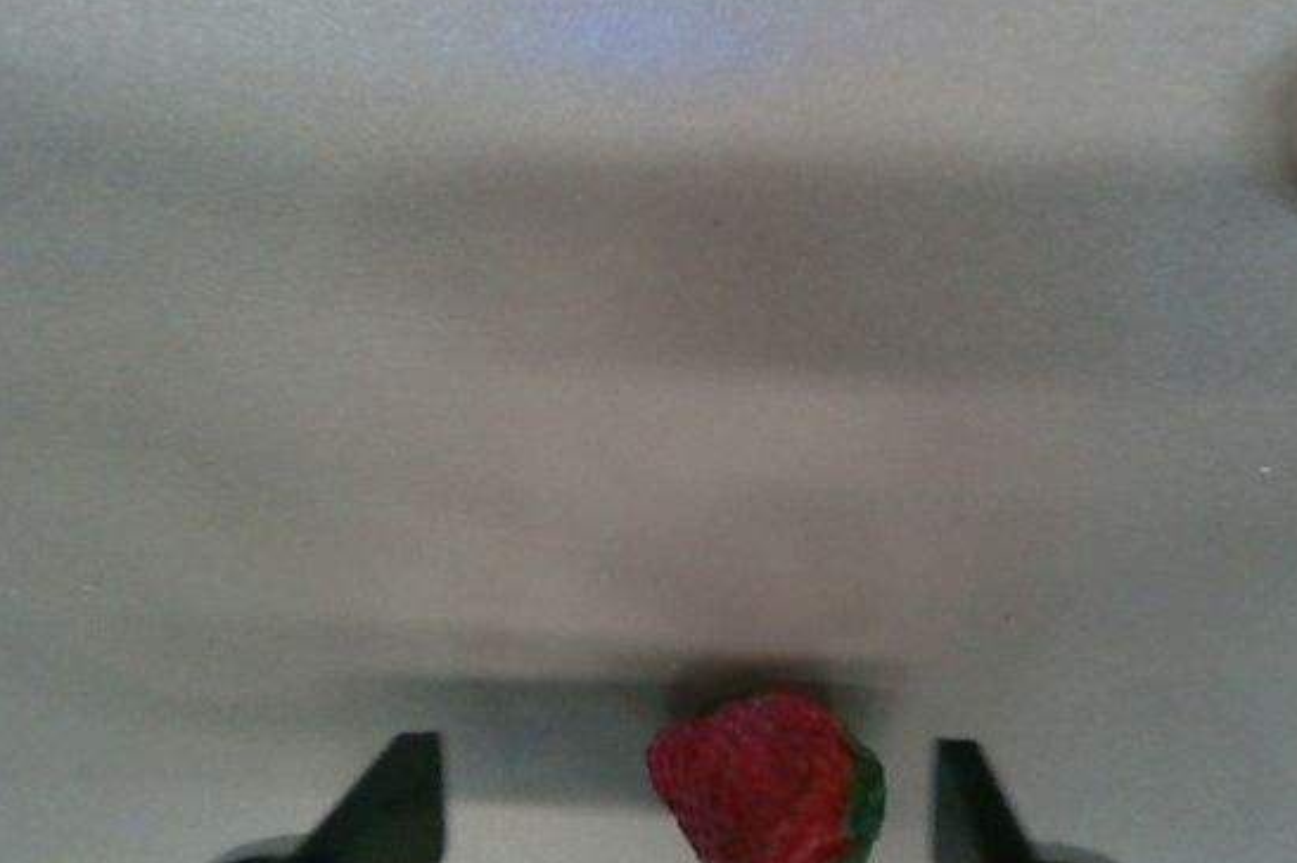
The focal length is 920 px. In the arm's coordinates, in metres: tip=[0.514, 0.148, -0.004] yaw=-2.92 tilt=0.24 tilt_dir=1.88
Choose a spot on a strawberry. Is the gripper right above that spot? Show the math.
Strawberry: at (769, 788)
Where the gripper would land: (697, 764)
Error right in the picture ≈ 0.012 m
Error up in the picture ≈ 0.011 m, ignoring height (the point only appears below the landing spot because of the viewpoint)
Picture right, in the arm's axes = (cos(yaw), sin(yaw)) = (cos(-2.92), sin(-2.92)) = (-0.976, -0.220)
Picture up, in the arm's axes = (-sin(yaw), cos(yaw)) = (0.220, -0.976)
Move = error right × picture right + error up × picture up = 0.012 × (-0.976, -0.220) + 0.011 × (0.220, -0.976) = (-0.009, -0.013) m
Target = tip + move = (0.514, 0.148) + (-0.009, -0.013) = (0.505, 0.135) m
Distance to move = √((-0.009)² + (-0.013)²) = 0.016 m
Lined up (within 0.02 m)? 0.016 < 0.02, so yes
